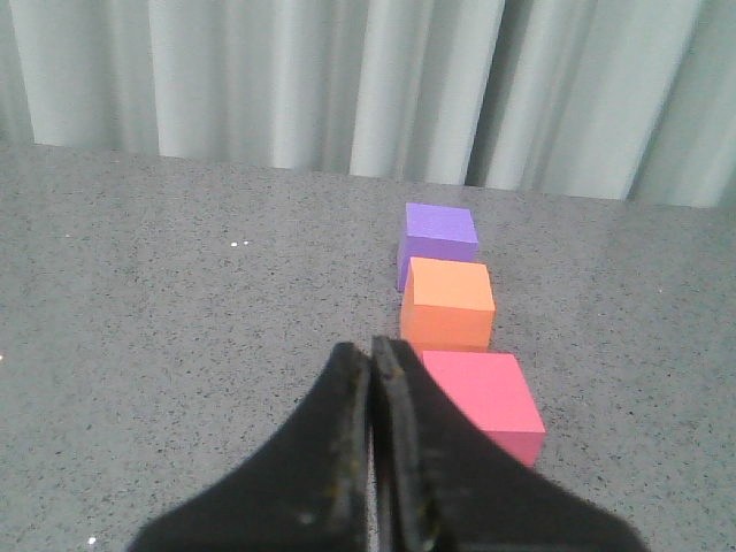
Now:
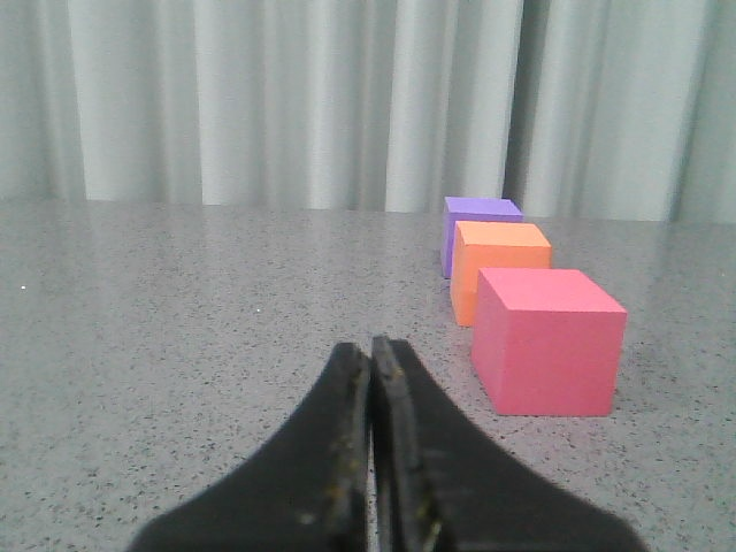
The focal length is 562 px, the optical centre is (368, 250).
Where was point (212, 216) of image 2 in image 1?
[170, 180]
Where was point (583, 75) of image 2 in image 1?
[565, 49]
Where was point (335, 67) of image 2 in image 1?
[302, 24]
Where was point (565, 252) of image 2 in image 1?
[518, 251]
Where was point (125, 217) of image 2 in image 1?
[78, 180]
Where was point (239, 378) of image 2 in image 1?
[193, 443]
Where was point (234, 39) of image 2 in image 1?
out of view
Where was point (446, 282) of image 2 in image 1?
[399, 297]
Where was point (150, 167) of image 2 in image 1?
[102, 112]
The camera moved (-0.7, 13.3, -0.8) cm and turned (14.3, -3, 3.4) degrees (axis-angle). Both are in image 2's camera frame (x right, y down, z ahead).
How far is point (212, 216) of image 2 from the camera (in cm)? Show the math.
Match in image 1: (170, 180)
Lens distortion: small
With the camera's turn undone = (170, 180) rotated by (-14.3, 3, -3.4) degrees = (203, 332)
Parallax in y = 332 - 216 = 116 px
Pixels from centre = 332 - 250 = 82 px
Depth = (focal length * move down - pixels from centre * move ahead) / parallax = (562 * 13.3 - 82 * (-0.8)) / 116 = (7474.6 - (-65.6)) / 116 = 7540.2 / 116 = 65.0 cm
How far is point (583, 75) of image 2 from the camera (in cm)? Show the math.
Match in image 1: (565, 49)
Lens distortion: small
With the camera's turn undone = (565, 49) rotated by (-14.3, 3, -3.4) degrees = (579, 183)
Parallax in y = 183 - 75 = 108 px
Pixels from centre = 183 - 250 = -67 px
Depth = (focal length * move down - pixels from centre * move ahead) / parallax = (562 * 13.3 - (-67) * (-0.8)) / 108 = (7474.6 - 53.6) / 108 = 7421 / 108 = 68.7 cm
